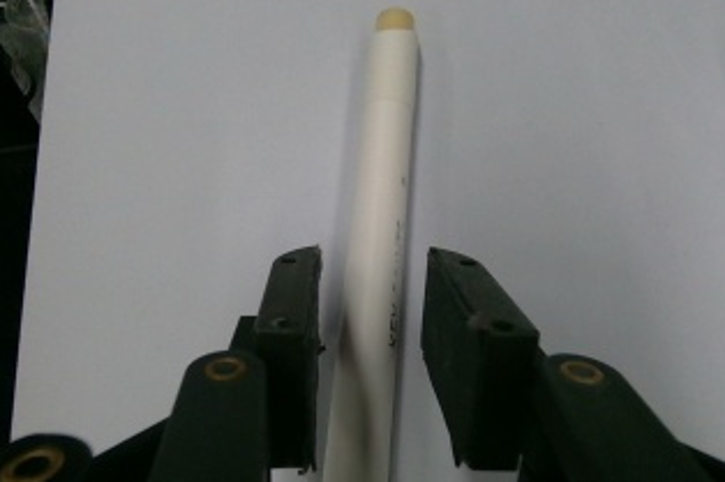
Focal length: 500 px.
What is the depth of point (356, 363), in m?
0.104
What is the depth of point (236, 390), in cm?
6.2
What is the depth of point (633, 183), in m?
0.121
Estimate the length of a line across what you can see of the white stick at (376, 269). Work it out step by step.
Real size ~ 1.2 cm
Opposite edges: (347, 267), (400, 271)
Size in the image = sqrt((400 - 347)**2 + (271 - 267)**2) = 53 px
